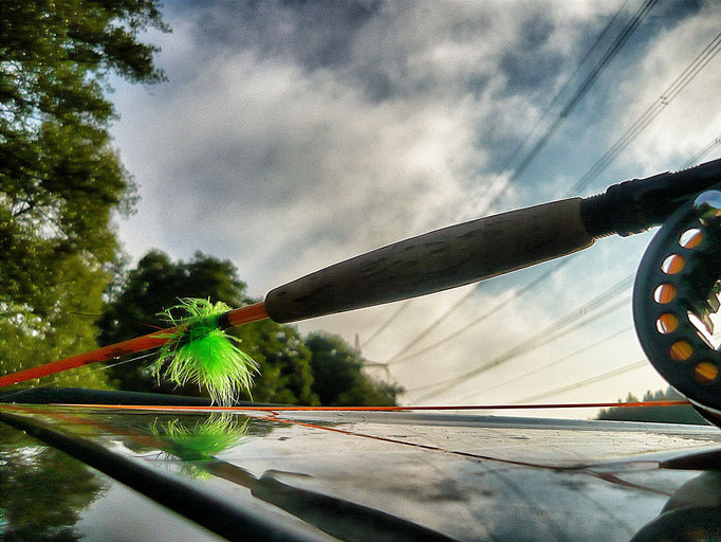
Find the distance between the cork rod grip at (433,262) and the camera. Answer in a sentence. The cork rod grip at (433,262) sits about 42.6 cm away.
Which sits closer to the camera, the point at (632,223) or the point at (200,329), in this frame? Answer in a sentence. The point at (632,223) is the nearer one.
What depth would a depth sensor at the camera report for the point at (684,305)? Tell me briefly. Estimated at 35.1 cm.
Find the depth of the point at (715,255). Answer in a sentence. I'd estimate 34.9 cm.
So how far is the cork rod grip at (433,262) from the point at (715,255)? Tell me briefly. About 13.1 cm apart.
